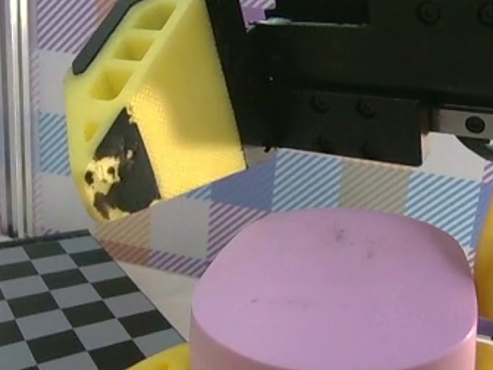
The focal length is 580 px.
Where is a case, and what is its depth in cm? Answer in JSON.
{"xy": [335, 348], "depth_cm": 6.4}
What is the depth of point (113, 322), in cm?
54.2
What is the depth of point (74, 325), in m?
0.53
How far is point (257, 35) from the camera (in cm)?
17.8
